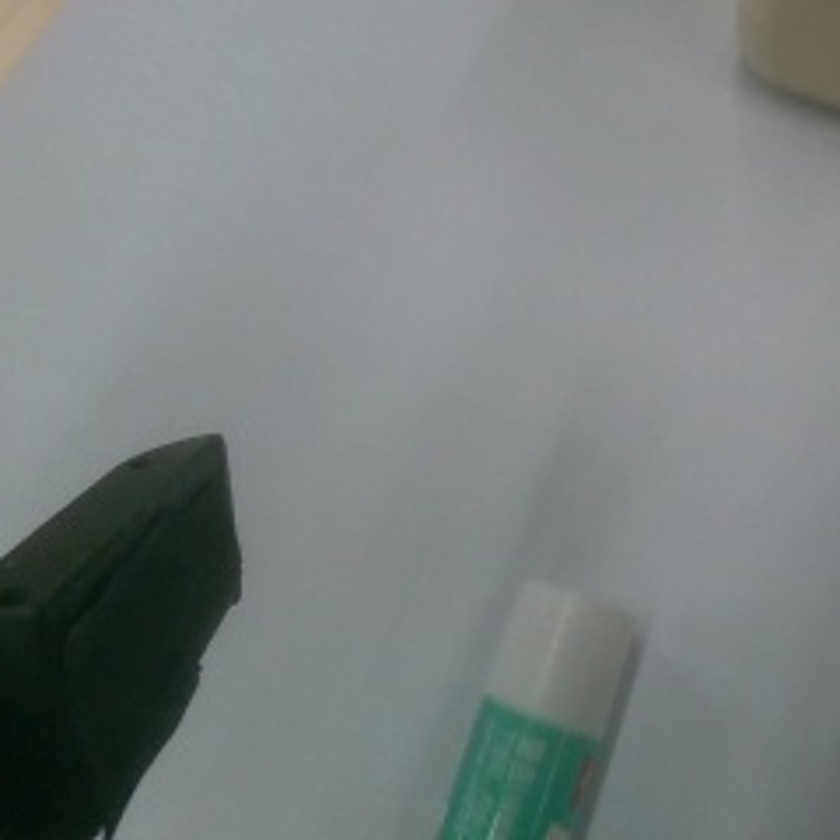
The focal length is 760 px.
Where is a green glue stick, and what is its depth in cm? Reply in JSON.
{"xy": [530, 775], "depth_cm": 14.5}
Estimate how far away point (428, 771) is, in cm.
17.1
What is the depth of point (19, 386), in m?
0.224
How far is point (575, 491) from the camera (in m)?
0.187
